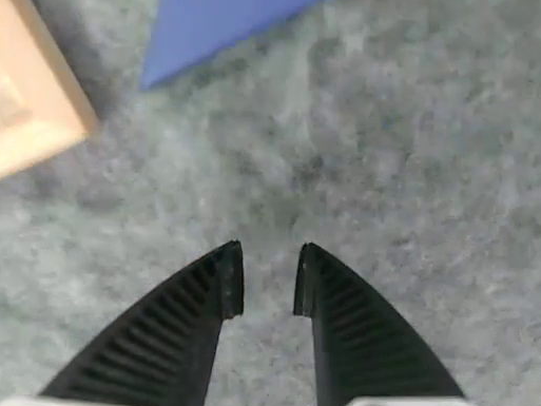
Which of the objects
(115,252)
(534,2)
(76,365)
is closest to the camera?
(76,365)

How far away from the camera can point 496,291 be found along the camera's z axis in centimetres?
13.6

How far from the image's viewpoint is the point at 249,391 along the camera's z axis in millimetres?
151

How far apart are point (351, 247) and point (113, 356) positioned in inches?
2.71

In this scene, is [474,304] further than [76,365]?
Yes

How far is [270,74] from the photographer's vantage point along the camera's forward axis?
114 millimetres

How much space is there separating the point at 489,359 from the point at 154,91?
0.124 metres

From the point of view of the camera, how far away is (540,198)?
0.125m

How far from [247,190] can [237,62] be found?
0.033m

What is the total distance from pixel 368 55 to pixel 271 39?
2.4cm

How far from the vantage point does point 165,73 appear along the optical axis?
0.350 ft

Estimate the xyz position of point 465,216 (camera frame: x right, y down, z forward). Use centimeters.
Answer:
(5.2, 0.4, 12.8)

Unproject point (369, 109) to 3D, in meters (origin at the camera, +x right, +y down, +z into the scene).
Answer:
(0.025, -0.023, 0.117)

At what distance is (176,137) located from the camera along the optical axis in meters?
0.121

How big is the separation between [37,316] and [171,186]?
5.9cm

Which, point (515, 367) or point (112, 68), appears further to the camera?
point (515, 367)

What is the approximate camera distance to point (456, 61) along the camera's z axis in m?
0.113

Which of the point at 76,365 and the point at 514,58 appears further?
the point at 514,58

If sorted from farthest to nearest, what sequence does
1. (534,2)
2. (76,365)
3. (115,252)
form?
(115,252) > (534,2) > (76,365)

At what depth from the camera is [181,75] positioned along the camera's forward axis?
115mm

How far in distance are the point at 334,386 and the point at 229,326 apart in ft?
0.205

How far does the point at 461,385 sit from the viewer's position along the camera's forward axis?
0.490 feet

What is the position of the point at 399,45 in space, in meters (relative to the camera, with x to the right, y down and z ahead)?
(0.031, -0.037, 0.112)
